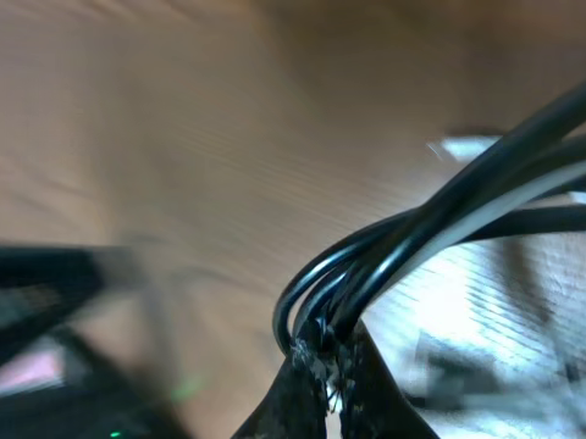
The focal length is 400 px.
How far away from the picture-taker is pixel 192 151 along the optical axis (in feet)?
1.030

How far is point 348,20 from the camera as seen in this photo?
206 mm

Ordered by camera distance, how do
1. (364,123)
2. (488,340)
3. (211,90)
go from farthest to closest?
1. (211,90)
2. (364,123)
3. (488,340)

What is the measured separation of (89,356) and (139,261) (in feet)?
0.645

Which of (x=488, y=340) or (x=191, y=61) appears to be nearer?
(x=488, y=340)

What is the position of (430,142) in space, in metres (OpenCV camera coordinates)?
(0.067, -0.038, 0.188)

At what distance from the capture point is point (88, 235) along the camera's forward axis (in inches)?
18.49

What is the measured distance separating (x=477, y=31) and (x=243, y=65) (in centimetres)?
14.9

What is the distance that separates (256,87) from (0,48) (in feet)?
1.612

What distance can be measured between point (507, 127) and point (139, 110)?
300 millimetres

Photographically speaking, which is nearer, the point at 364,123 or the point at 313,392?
the point at 313,392

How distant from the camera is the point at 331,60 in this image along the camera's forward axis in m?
0.217

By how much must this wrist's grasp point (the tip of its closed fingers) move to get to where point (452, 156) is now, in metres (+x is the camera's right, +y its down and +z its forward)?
(0.068, -0.064, 0.087)

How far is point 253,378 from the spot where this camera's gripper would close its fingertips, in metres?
0.239

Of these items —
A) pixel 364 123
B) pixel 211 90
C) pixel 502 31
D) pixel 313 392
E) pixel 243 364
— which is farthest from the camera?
pixel 243 364

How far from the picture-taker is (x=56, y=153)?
489 mm

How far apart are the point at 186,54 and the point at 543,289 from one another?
0.911ft

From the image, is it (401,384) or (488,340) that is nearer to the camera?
(488,340)

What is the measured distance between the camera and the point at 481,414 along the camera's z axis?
19.3cm

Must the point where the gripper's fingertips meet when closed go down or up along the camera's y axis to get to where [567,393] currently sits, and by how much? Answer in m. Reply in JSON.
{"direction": "down", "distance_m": 0.043}

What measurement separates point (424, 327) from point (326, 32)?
0.169 meters

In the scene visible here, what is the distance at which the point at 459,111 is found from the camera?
176mm

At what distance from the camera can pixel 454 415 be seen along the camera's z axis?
20.3cm

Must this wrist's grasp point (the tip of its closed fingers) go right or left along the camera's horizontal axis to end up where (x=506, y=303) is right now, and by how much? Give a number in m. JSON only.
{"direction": "right", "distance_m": 0.092}

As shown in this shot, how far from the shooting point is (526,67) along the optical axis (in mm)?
155

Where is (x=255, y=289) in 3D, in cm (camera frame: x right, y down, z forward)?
(-2.7, 5.1, 29.2)

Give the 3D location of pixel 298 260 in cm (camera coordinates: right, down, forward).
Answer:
(0.4, 2.7, 25.9)
